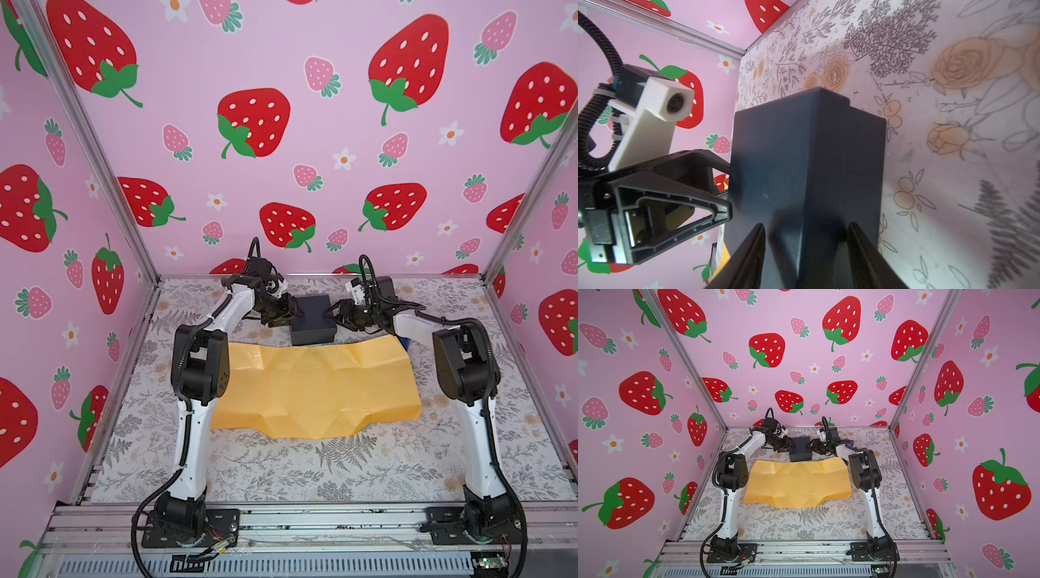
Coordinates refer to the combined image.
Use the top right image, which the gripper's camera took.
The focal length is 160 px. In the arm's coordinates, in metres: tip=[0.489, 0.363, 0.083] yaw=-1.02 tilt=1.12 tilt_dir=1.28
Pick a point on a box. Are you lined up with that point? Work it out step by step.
Box: pixel (778, 150)
Where the gripper would land if lowered vertically: (804, 233)
Gap right in the image ≈ -0.003 m
Gap up in the image ≈ 0.044 m
Image right, in the arm's axes = (cos(yaw), sin(yaw)) = (cos(-1.02), sin(-1.02)) = (0.523, -0.852)
Image up, in the arm's axes = (-sin(yaw), cos(yaw)) = (0.852, 0.523)
Move = gap right * image right + gap up * image up = -0.003 * (0.523, -0.852) + 0.044 * (0.852, 0.523) = (0.036, 0.026) m
Target = tip + move = (0.489, 0.363) + (0.036, 0.026) = (0.525, 0.389) m
Distance to move = sqrt(0.036^2 + 0.026^2) = 0.044 m
Lined up (within 0.02 m)? 0.044 >= 0.02, so no
